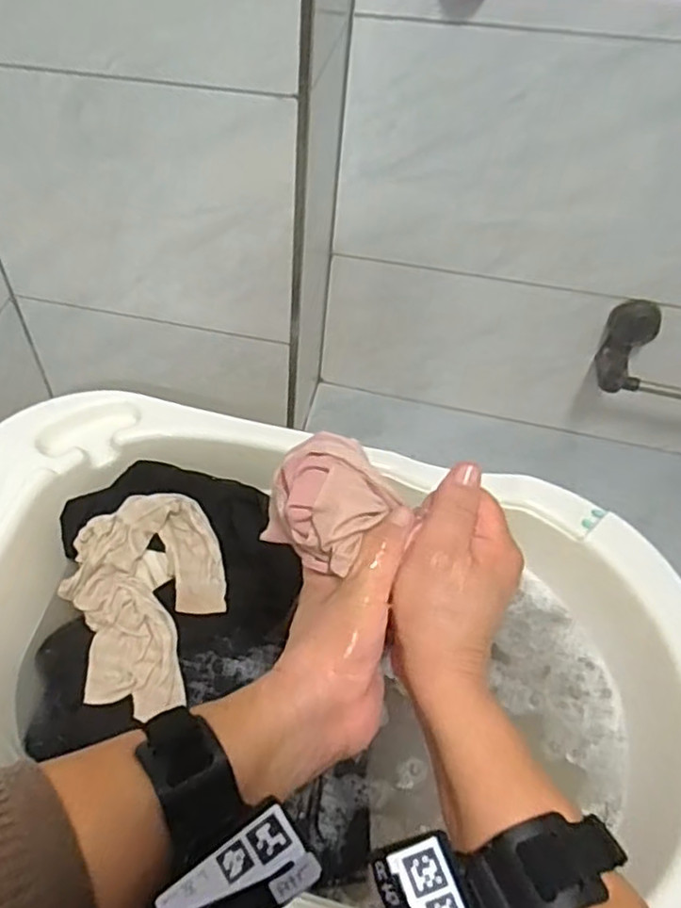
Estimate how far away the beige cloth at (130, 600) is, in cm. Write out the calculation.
Edge pixels: (142, 495), (142, 723)
True size ≈ 25.5 cm
Size in the image = 723 - 495 = 228 px
Focal length ≈ 670 px
Depth = focal length * true size / size in the image = 670 * 25.5 / 228 = 74.9 cm
